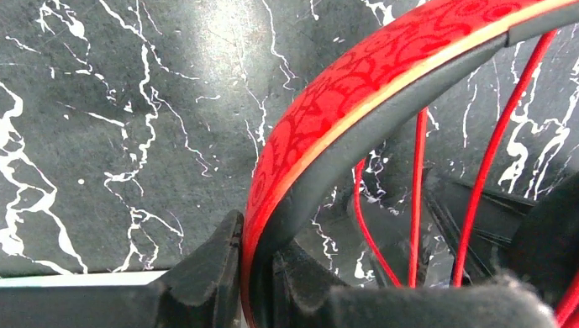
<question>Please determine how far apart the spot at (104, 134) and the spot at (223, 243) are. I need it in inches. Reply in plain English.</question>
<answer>Straight-line distance, the spot at (104, 134) to the spot at (223, 243): 4.6 inches.</answer>
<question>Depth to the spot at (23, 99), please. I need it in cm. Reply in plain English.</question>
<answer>The spot at (23, 99) sits 15.9 centimeters from the camera.</answer>
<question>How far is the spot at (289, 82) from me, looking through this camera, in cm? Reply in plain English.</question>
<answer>Looking through the camera, the spot at (289, 82) is about 20.5 centimeters away.</answer>
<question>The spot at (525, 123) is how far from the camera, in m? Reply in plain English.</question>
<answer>The camera is separated from the spot at (525, 123) by 0.303 meters.</answer>
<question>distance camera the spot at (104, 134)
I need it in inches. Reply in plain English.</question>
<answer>From the lens, the spot at (104, 134) is about 7.2 inches away.</answer>
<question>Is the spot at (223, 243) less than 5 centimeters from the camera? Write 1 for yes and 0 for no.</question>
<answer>0</answer>
